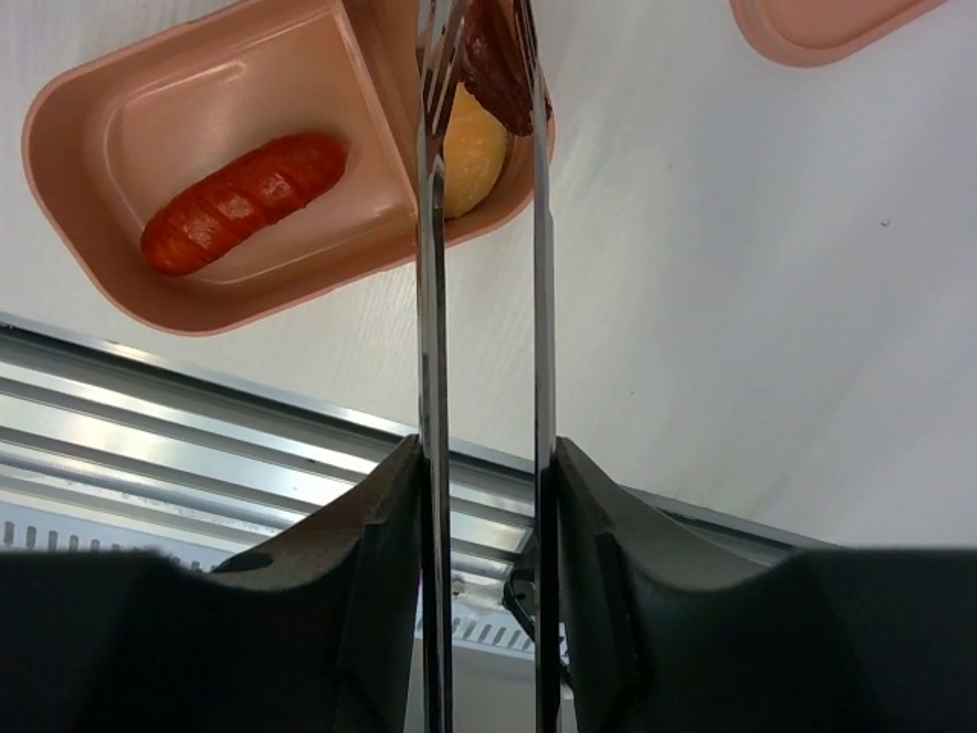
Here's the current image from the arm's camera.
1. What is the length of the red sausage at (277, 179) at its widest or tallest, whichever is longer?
Around 9.3 cm
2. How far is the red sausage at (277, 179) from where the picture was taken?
Around 22.8 cm
